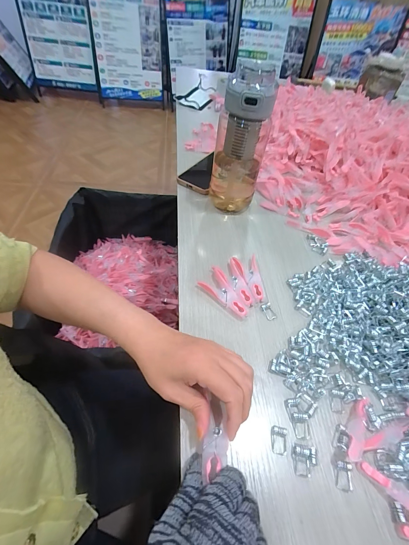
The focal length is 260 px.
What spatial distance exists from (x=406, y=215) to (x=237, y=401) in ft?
1.531

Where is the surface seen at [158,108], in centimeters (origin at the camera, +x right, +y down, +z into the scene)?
(-41.3, -146.4, 231.3)

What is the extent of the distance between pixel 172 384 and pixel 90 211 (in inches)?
40.40

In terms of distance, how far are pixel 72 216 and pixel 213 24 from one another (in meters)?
2.077

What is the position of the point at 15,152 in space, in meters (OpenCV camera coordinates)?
(-1.295, -0.823, 1.775)

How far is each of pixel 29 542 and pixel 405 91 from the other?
144.5 centimetres

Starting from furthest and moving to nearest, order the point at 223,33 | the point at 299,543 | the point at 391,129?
the point at 223,33 → the point at 391,129 → the point at 299,543

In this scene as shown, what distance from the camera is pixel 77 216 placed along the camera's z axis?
0.982 m

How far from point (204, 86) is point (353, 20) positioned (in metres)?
1.637

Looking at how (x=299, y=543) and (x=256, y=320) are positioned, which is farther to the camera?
(x=256, y=320)

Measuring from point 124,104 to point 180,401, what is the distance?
2.693m

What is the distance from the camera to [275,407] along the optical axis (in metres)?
0.276

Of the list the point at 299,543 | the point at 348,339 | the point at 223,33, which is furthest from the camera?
the point at 223,33

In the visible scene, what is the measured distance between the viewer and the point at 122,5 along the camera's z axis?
5.846 feet

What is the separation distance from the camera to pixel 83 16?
1.950m

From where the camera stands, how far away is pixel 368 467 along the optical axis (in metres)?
0.243

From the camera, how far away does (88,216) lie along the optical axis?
111.6 centimetres

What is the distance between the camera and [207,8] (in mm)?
2050

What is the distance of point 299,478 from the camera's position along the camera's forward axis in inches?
9.43

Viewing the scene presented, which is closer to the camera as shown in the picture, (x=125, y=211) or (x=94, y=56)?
(x=125, y=211)

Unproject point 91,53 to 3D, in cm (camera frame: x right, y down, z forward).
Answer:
(-91.8, -179.0, 211.6)

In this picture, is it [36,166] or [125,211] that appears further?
[36,166]

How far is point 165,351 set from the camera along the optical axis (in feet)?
0.828
